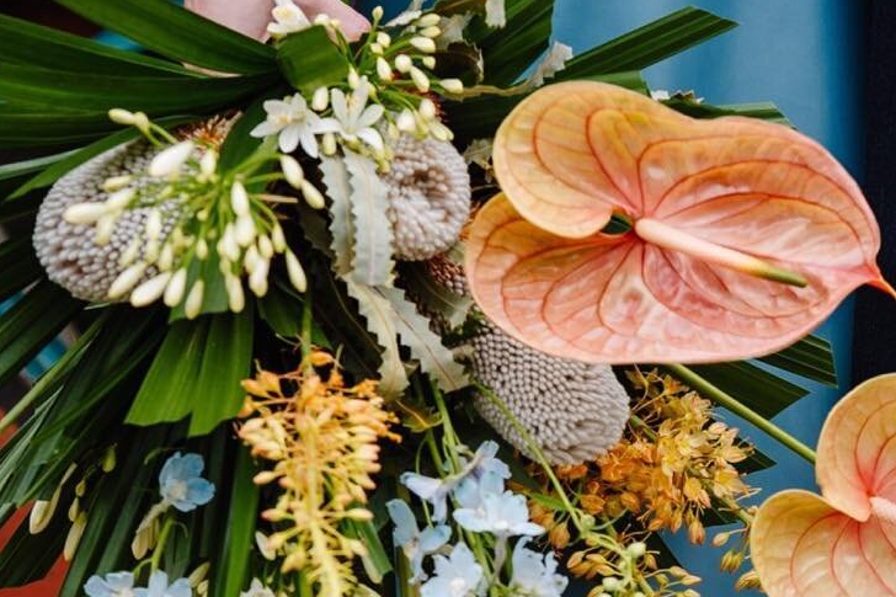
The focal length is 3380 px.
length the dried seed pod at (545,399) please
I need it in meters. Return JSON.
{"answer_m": 0.09}
